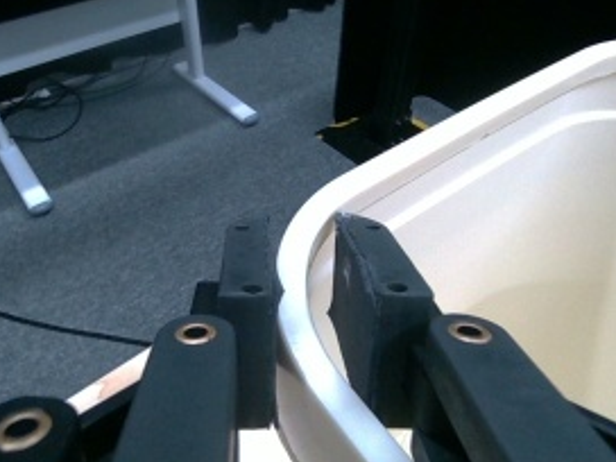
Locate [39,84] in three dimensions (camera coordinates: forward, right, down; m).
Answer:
(1.745, -1.010, -0.551)

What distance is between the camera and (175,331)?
0.07m

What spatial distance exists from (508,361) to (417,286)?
1.7 centimetres

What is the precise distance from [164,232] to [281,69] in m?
0.96

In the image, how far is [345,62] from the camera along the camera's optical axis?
1.47m

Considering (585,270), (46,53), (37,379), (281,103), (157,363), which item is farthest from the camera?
(281,103)

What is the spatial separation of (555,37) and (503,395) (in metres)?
1.34

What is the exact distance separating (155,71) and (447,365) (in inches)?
80.74

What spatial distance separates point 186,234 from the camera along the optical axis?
4.330ft

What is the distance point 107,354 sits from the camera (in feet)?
3.48

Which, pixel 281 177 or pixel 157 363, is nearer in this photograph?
pixel 157 363

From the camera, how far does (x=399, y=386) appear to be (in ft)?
0.26

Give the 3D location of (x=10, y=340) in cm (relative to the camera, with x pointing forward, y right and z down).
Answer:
(105.9, -68.4, 25.3)

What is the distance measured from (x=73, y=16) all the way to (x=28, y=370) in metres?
1.08

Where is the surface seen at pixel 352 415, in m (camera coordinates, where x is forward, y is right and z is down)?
(0.076, 0.007, 0.028)

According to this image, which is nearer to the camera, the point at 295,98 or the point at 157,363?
the point at 157,363

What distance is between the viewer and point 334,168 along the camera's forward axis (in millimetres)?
1549

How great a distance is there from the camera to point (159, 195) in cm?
141.4

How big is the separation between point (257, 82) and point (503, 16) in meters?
0.92

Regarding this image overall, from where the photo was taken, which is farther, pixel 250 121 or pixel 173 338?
pixel 250 121

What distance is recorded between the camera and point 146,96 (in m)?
1.77

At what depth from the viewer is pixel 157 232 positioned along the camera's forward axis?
51.83 inches

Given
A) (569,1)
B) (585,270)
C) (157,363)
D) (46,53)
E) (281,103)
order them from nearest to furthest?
(157,363)
(585,270)
(569,1)
(46,53)
(281,103)
